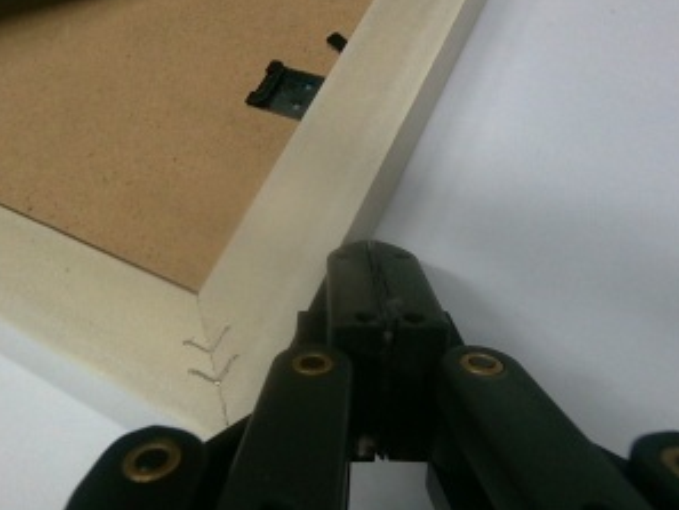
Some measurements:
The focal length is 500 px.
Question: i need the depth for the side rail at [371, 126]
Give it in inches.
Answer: around 4.5 inches

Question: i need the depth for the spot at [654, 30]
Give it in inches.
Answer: around 5.5 inches

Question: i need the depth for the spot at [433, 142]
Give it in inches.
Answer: around 5.2 inches

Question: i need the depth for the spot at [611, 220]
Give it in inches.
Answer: around 4.6 inches

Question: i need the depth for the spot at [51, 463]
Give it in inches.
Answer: around 4.3 inches

